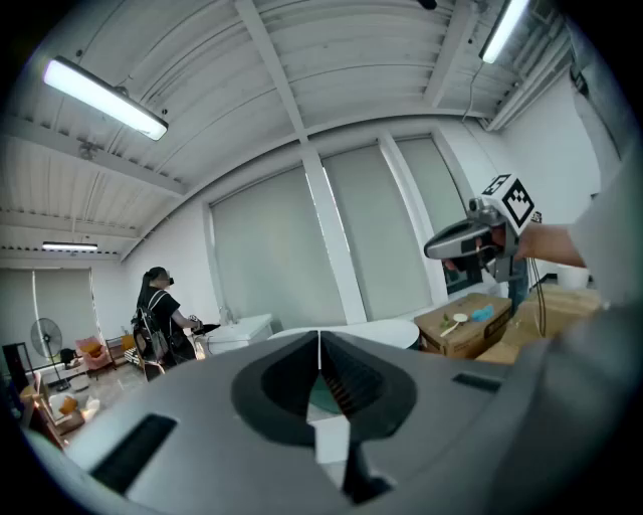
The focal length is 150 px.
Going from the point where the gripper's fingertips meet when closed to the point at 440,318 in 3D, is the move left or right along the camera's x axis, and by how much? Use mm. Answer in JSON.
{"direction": "right", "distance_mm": 984}

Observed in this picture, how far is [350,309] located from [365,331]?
11.68 inches

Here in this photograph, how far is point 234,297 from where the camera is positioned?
6.236 ft

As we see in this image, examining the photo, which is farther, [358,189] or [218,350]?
[358,189]

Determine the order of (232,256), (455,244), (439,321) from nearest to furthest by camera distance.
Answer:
1. (455,244)
2. (439,321)
3. (232,256)

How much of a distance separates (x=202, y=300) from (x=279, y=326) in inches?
47.79

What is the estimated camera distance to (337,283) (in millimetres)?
1618

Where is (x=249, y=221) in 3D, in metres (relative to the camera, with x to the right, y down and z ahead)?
(-0.978, -0.488, 1.921)

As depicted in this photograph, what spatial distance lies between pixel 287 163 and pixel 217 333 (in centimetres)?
222.0

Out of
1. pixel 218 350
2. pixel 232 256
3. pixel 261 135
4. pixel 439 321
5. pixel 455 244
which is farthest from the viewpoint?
pixel 232 256

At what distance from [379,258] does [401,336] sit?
2.852ft

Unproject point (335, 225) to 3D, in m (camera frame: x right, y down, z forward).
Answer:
(0.149, -0.353, 1.653)

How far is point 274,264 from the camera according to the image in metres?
1.84

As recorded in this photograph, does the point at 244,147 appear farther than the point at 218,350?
Yes

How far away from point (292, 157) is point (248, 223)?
3.468 feet

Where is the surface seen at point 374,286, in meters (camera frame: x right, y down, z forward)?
(0.598, 0.326, 1.655)

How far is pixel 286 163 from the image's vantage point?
1.80m

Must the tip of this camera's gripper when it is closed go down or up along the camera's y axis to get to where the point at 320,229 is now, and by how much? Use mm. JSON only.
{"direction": "up", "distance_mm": 383}

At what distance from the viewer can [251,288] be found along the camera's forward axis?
6.128ft

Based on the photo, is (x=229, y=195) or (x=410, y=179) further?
(x=229, y=195)

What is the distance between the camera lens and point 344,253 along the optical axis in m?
1.62

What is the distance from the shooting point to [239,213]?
1954mm

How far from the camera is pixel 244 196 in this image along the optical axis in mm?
1958

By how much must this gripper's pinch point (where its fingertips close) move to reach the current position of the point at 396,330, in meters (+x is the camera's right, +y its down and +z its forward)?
(0.651, 0.590, 1.075)

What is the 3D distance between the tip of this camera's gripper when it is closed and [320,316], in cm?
174.4

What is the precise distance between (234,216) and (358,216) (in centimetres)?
170.0

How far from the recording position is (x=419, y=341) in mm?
1026
